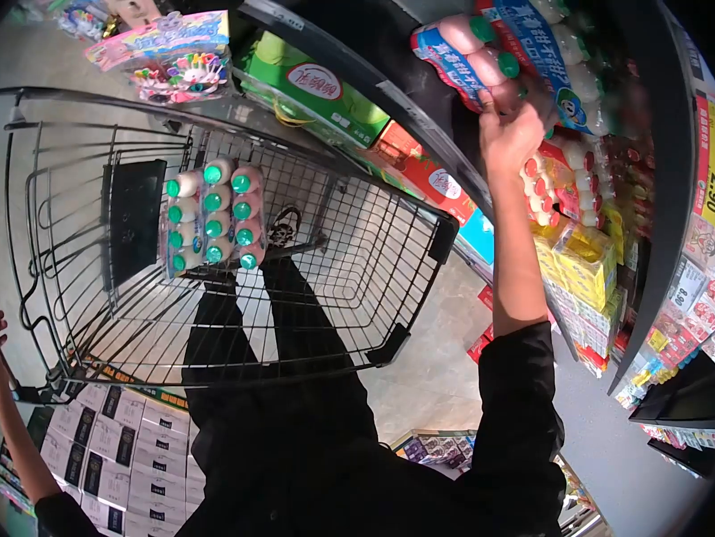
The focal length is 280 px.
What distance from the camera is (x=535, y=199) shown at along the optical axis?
389mm

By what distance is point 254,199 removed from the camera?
0.490m

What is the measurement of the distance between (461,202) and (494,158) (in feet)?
1.454

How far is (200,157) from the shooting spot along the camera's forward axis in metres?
0.551

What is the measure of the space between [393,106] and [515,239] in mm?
239

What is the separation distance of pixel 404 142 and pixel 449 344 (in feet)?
4.913

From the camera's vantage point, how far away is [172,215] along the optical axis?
1.438ft

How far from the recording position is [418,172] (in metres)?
0.614

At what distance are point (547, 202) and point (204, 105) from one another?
1.032m

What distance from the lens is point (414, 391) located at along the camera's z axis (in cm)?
183.9

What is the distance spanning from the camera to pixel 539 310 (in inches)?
10.22

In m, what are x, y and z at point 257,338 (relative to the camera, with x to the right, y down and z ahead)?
(-0.405, 0.285, 1.046)

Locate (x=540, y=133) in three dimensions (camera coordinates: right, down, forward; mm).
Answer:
(215, -155, 238)

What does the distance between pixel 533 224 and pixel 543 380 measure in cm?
35.3

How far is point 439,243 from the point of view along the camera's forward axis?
45.2 cm

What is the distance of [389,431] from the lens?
1909mm

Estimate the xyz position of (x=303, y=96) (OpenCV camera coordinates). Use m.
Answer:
(-0.104, -0.352, 0.473)
